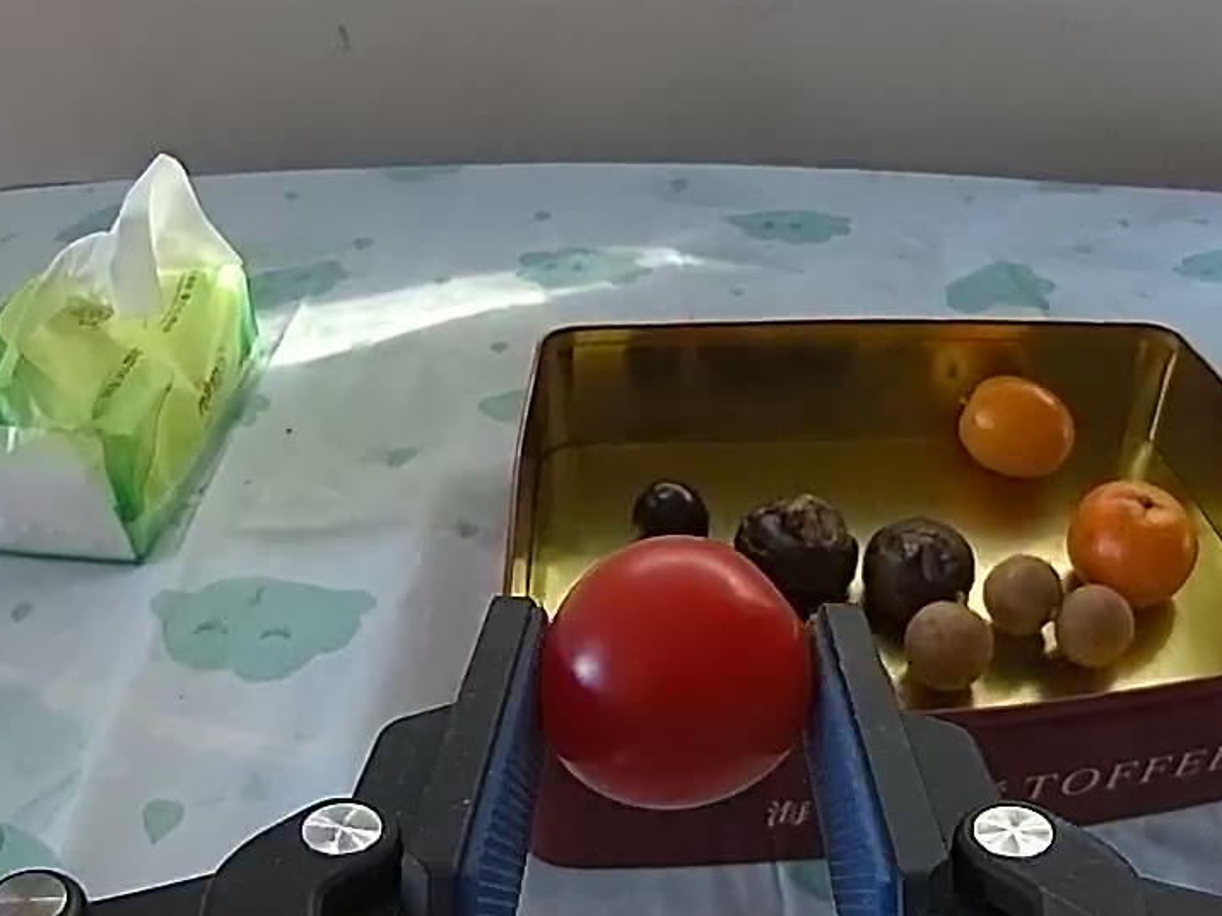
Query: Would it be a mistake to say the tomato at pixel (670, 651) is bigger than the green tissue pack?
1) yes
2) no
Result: 1
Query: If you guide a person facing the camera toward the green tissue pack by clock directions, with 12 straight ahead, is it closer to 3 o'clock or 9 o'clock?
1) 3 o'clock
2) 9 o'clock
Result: 1
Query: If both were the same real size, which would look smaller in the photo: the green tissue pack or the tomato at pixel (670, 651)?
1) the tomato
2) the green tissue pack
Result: 2
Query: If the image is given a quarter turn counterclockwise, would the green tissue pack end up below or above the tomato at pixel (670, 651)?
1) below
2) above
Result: 1
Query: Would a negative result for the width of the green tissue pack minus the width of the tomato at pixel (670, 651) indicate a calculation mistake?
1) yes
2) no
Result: 1
